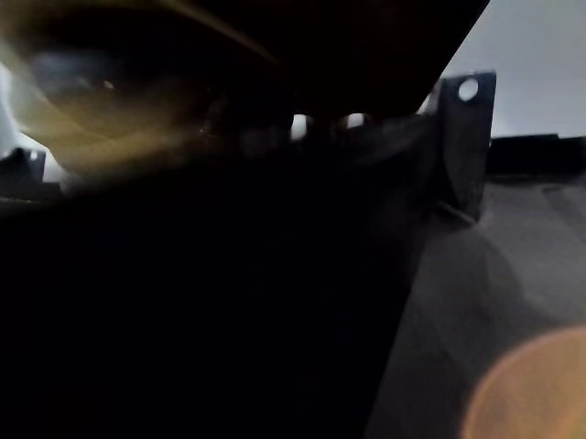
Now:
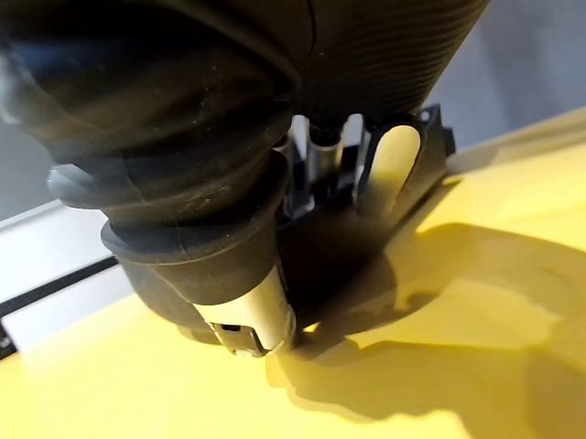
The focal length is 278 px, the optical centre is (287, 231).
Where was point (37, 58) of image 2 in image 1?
moved
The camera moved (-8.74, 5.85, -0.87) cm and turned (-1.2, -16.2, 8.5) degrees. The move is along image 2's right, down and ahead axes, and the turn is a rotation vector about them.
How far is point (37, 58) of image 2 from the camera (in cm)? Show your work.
Same point in image 1: it moved, so can't triangulate
Estimated depth: about 3.7 cm
